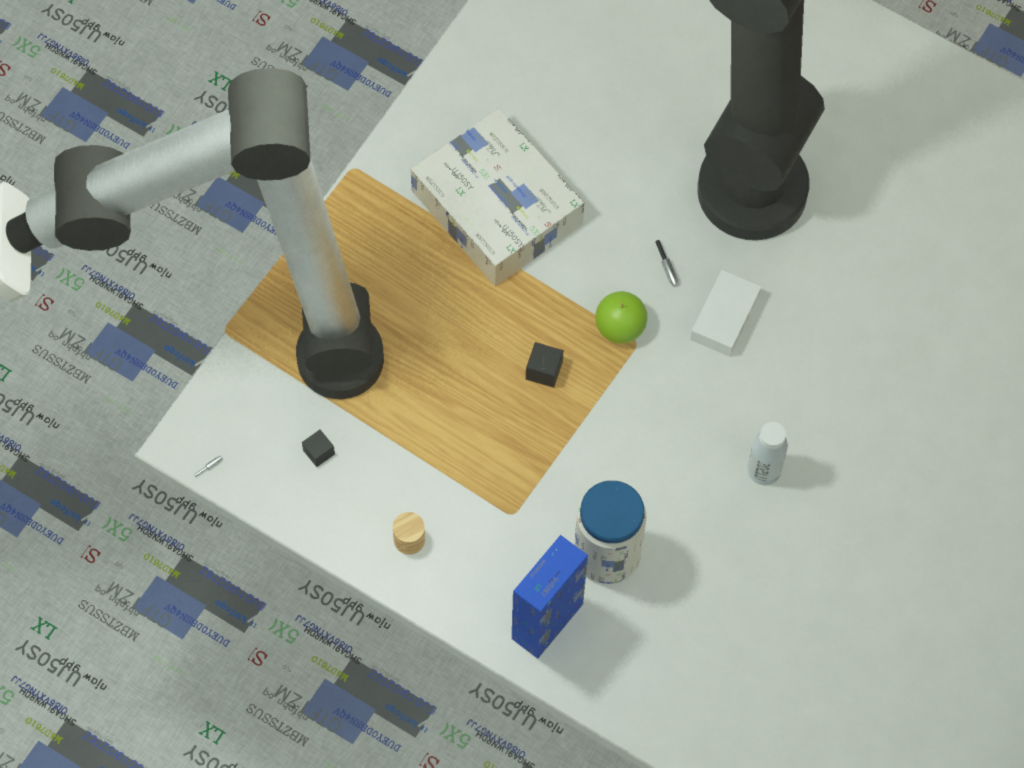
From the camera, how far is the plug at (x=667, y=266)? Give it in m. Answer in JSON.
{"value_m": 3.64}
So is the jar at (x=611, y=530) further from the camera than 1.5 meters, would you say? Answer in JSON.
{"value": true}
please estimate depth for the bottle at (x=768, y=454)
Give it in m. Answer in JSON.
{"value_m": 3.46}
What is the depth value of the box at (x=497, y=196)? Give it in m. Answer in JSON.
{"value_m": 3.62}
How much farther from the camera is the spot at pixel (x=63, y=595) than the spot at pixel (x=951, y=301)? Give it in m. Answer in JSON.
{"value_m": 0.79}
Tell me the distance between the bottle at (x=768, y=454) and the jar at (x=611, y=530). Give it in m. Answer in JSON.
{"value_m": 0.23}
how far away is the spot at pixel (x=42, y=171) from the camera in this shot
Give it in m. Answer in JSON.
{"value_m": 4.72}
